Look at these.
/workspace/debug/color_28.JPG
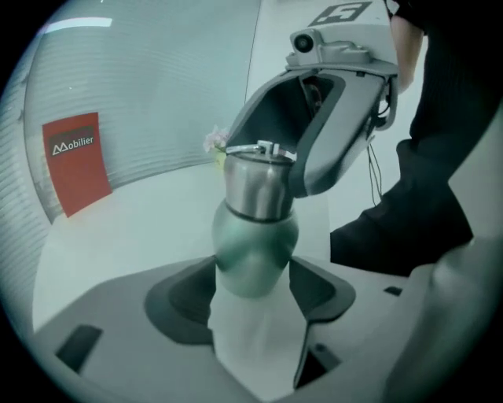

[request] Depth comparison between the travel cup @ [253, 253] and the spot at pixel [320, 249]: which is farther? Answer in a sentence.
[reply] For the travel cup @ [253, 253] versus the spot at pixel [320, 249], the deeper object is the spot at pixel [320, 249].
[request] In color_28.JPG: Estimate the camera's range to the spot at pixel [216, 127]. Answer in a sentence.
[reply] Relative to the camera, the spot at pixel [216, 127] sits at a depth of 44 centimetres.
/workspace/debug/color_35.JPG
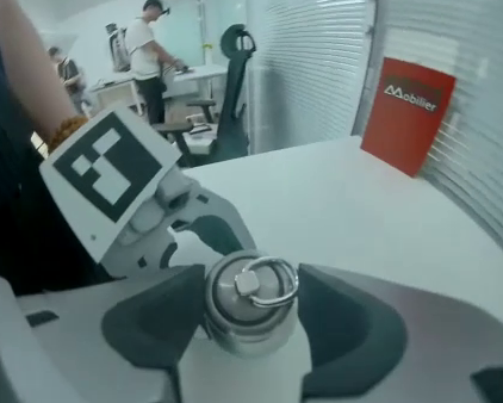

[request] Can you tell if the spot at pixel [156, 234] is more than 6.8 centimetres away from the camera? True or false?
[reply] true
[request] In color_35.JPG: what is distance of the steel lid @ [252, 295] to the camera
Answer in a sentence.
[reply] The steel lid @ [252, 295] appears at a camera distance of 10 centimetres.
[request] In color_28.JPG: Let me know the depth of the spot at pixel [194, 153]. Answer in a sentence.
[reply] The range from the camera to the spot at pixel [194, 153] is 55 centimetres.
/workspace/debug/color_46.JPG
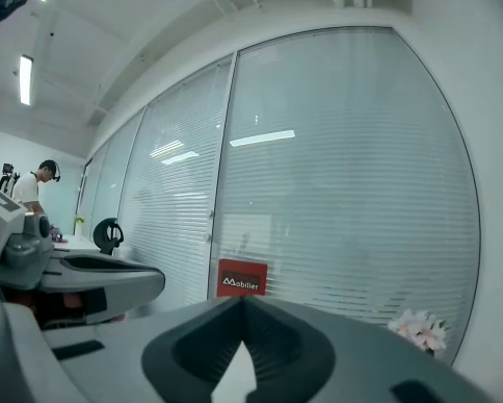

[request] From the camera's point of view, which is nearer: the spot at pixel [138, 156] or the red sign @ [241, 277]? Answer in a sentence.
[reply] From the camera's viewpoint, the closer of the spot at pixel [138, 156] and the red sign @ [241, 277] is the red sign @ [241, 277].
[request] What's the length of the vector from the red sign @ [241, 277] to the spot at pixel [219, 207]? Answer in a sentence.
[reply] Taking depth into account, the red sign @ [241, 277] and the spot at pixel [219, 207] are 31 centimetres apart.
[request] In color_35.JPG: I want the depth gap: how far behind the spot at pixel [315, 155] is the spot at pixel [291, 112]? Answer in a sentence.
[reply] The additional distance from the camera to the spot at pixel [291, 112], beyond the spot at pixel [315, 155], is 45 centimetres.
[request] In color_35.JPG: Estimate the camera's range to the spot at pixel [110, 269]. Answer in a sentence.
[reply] The spot at pixel [110, 269] sits 11 centimetres from the camera.
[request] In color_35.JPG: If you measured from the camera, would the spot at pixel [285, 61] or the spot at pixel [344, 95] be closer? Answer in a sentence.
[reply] Between the spot at pixel [285, 61] and the spot at pixel [344, 95], the one more in the foreground is the spot at pixel [344, 95].
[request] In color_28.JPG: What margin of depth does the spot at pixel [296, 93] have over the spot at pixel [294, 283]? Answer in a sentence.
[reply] The difference in camera distance, the spot at pixel [296, 93] minus the spot at pixel [294, 283], is 4 centimetres.
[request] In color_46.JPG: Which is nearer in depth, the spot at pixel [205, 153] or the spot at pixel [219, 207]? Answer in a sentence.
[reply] Looking at the spot at pixel [205, 153] and the spot at pixel [219, 207], the camera sits closer to the spot at pixel [219, 207].
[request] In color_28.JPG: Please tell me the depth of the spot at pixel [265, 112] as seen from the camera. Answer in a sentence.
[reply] From the lens, the spot at pixel [265, 112] is about 11 centimetres away.
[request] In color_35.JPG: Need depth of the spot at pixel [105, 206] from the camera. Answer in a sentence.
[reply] Relative to the camera, the spot at pixel [105, 206] sits at a depth of 9 centimetres.
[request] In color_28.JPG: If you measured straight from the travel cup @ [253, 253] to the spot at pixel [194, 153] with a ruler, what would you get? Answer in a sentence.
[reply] From the travel cup @ [253, 253] to the spot at pixel [194, 153] it is 63 centimetres.
